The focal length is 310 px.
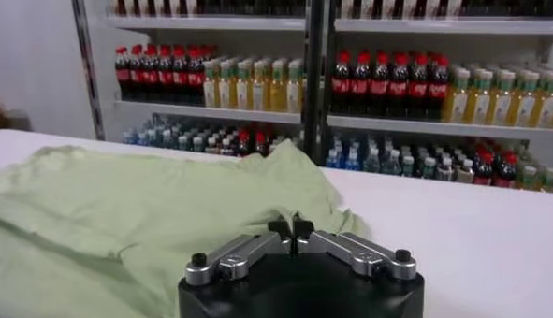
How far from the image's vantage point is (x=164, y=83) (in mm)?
1380

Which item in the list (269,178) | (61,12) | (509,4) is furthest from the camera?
(61,12)

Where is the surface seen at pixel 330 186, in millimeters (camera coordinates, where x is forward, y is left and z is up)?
(475, -84, -42)

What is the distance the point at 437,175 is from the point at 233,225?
1.077m

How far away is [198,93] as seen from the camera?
1.381 meters

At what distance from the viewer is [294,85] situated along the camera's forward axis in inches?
49.33

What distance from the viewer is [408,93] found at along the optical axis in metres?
1.170

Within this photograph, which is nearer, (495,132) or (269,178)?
(269,178)

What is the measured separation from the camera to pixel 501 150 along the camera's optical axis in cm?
123.7

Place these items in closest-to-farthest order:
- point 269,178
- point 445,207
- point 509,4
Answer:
point 445,207, point 269,178, point 509,4

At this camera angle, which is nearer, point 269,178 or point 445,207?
point 445,207

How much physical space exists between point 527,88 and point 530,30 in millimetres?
193

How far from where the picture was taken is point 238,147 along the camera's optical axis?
1396mm

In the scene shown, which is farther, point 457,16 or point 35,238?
point 457,16

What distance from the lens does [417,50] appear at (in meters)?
1.355

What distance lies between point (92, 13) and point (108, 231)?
163.1 centimetres

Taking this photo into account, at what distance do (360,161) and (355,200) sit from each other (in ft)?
2.991

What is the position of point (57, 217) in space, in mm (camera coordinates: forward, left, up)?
(389, 272, -73)

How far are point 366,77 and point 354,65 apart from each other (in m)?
0.071

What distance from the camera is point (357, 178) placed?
512 millimetres

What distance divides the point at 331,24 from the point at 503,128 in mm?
728

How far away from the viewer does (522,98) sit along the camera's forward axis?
107.2cm

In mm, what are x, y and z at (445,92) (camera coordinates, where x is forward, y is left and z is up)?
(1144, -636, 251)
